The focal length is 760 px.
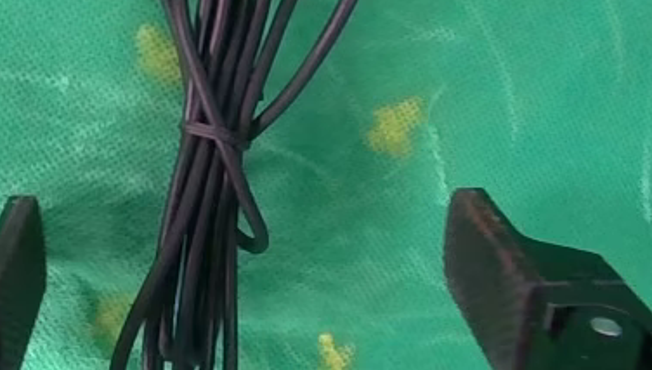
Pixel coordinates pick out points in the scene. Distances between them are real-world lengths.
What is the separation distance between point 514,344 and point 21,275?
83 millimetres

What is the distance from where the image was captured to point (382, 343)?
7.18 inches

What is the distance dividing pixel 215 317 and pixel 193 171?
0.033 metres

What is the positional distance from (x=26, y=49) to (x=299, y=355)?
9.1cm

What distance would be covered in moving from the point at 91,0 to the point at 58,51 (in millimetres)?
12

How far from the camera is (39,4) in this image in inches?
5.58

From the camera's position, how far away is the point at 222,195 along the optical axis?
0.495 ft

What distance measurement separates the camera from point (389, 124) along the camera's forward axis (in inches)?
6.74

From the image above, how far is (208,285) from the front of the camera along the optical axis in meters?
0.156

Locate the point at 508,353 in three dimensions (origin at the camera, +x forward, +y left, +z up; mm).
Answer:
(130, -29, -28)

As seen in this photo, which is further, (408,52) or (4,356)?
(408,52)

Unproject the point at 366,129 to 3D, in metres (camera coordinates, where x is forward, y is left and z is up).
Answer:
(0.170, -0.008, 0.012)

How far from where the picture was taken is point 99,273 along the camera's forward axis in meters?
0.157

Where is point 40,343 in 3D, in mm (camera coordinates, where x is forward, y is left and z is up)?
(156, 62, -34)

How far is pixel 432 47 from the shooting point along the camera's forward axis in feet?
0.561

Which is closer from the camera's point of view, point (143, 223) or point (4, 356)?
point (4, 356)

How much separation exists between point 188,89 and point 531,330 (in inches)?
2.92

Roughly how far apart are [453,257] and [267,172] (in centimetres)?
4.2

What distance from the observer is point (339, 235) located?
0.173 meters

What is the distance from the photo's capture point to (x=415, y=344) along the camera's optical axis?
185 mm
